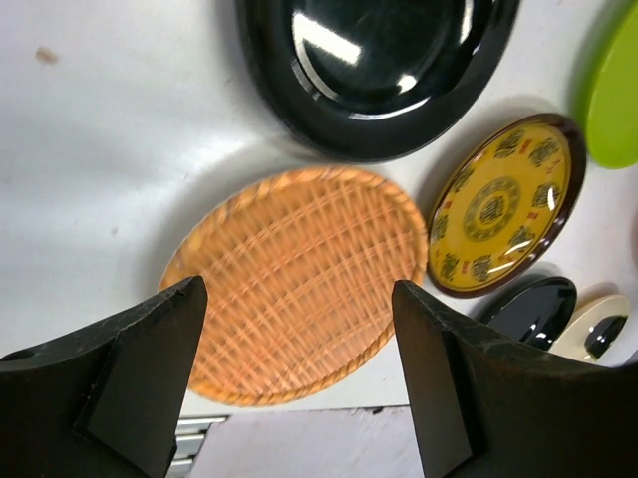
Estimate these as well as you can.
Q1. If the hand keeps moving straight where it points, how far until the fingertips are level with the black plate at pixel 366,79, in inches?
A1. 4

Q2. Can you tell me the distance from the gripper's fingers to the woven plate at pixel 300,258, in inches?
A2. 4

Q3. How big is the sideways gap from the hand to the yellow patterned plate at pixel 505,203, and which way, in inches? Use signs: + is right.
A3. 6

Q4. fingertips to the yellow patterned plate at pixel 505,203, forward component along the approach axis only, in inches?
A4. 5

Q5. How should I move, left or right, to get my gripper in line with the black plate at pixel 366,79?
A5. right

